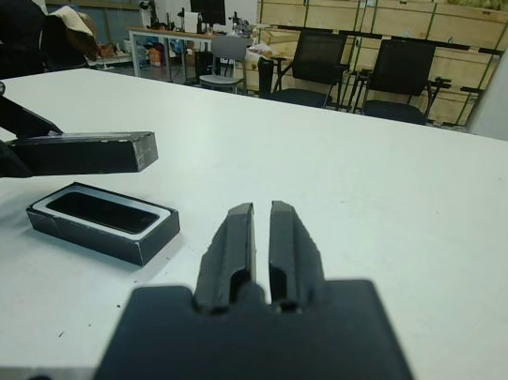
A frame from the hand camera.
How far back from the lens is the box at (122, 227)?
Its depth is about 21.0 centimetres.
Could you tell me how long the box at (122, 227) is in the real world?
Roughly 11.0 centimetres.
